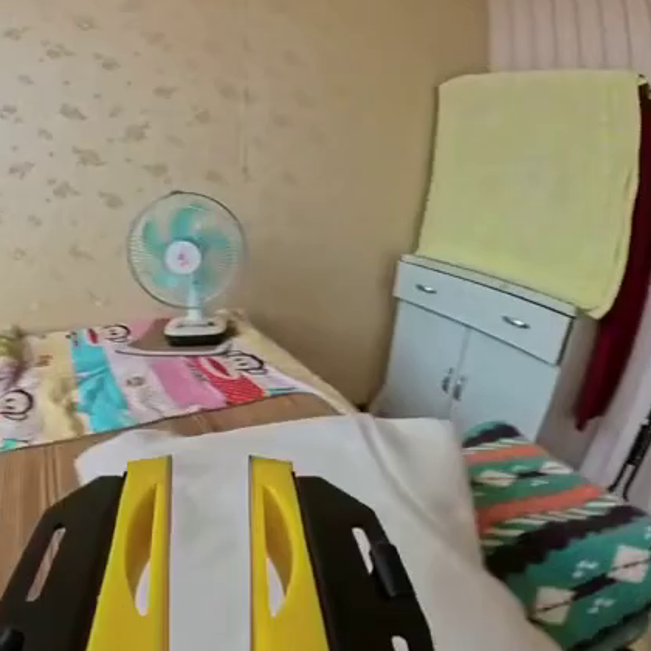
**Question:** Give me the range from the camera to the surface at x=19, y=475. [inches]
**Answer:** ~26.1 inches.

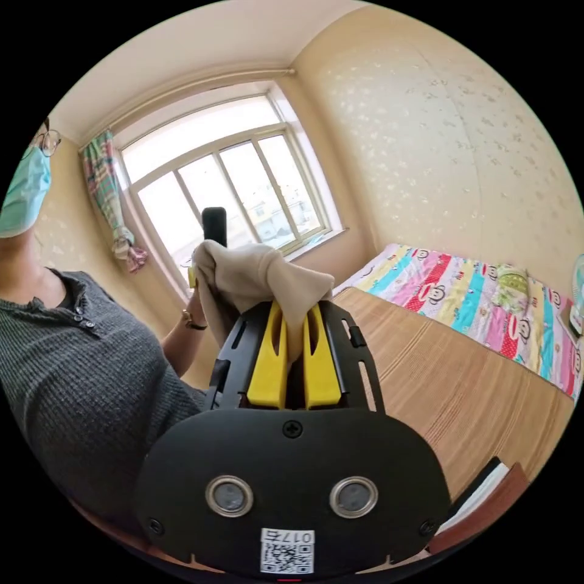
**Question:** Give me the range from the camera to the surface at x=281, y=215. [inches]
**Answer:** ~67.6 inches.

